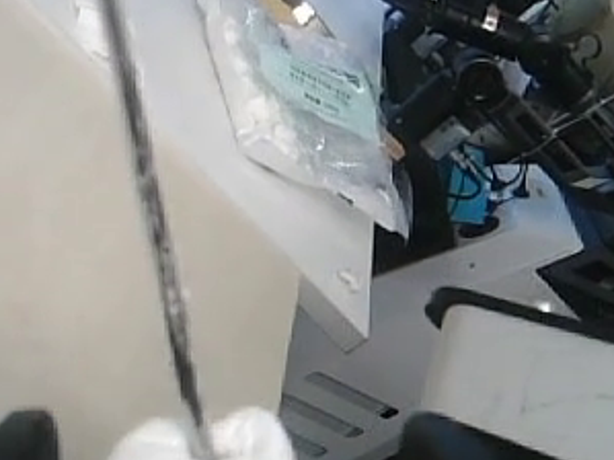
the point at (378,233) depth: 1.19 meters
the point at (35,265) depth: 0.56 meters
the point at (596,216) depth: 1.67 meters
